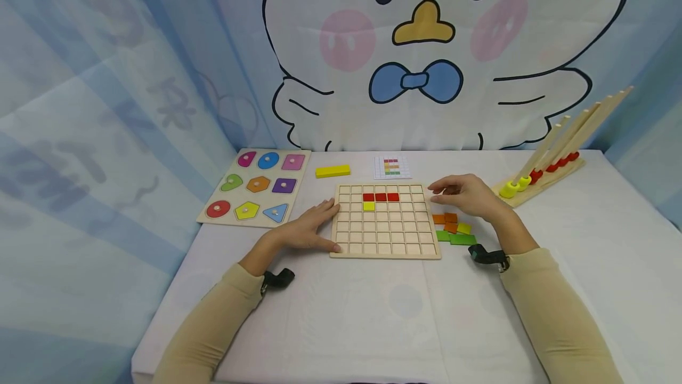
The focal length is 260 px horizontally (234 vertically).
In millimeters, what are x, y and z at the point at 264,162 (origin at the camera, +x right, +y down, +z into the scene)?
(-211, -100, 736)

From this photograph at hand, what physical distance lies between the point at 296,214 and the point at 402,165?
0.319 m

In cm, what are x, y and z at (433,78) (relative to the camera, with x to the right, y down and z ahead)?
(21.6, -29.2, 59.2)

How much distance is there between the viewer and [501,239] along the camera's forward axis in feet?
1.465

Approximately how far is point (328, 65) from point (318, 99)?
0.318 feet

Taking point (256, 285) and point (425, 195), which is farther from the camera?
point (425, 195)

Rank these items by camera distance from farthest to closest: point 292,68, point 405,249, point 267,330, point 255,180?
point 255,180, point 292,68, point 405,249, point 267,330

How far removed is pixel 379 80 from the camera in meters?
0.584

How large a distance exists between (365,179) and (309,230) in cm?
23.9

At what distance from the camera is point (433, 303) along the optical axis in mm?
455

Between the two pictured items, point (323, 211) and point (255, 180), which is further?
point (255, 180)

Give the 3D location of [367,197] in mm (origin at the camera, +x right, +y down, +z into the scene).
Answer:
(70, 9, 632)

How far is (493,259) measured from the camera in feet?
1.501

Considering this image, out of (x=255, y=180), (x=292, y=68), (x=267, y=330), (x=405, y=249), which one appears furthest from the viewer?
(x=255, y=180)

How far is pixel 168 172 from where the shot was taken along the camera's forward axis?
1.788 ft

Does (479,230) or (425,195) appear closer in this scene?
(479,230)

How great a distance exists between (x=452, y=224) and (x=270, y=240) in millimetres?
385

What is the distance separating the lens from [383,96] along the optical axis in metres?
0.615

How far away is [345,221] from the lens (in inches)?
23.26

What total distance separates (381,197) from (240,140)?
0.462 metres

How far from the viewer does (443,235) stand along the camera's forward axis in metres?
0.544

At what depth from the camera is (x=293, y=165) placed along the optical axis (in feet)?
2.381

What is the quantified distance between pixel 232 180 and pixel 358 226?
1.212ft
